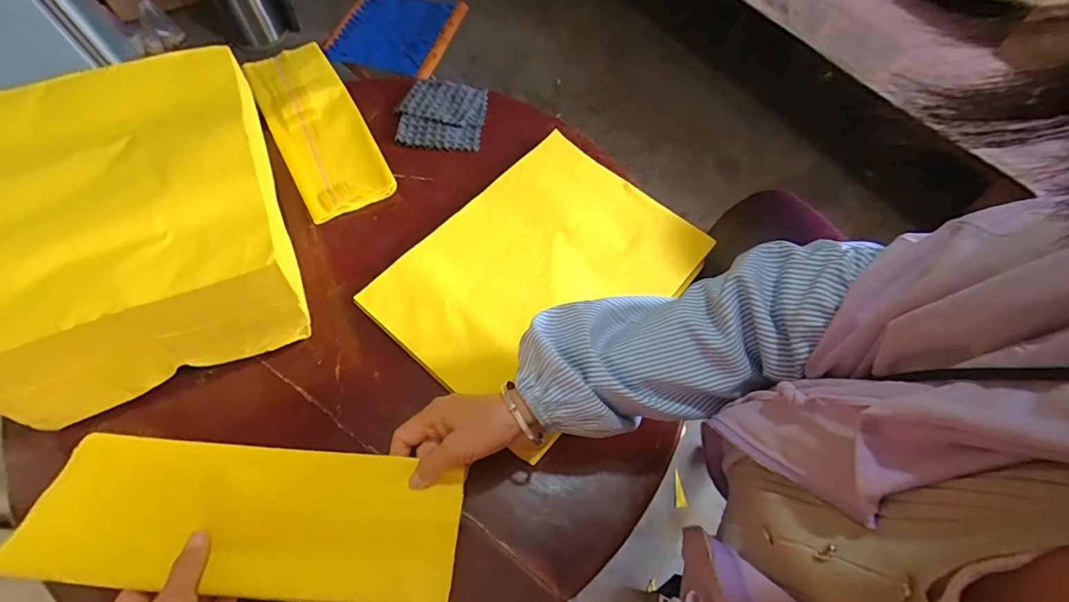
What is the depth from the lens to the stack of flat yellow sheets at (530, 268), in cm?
55.4
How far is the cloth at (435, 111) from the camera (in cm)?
66.9
